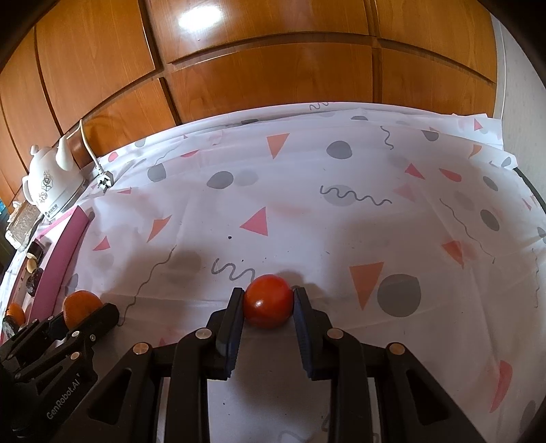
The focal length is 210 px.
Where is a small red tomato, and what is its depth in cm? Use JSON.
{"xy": [268, 303], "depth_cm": 10.5}
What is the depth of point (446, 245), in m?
0.12
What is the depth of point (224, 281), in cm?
14.2
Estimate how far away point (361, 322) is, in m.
0.11
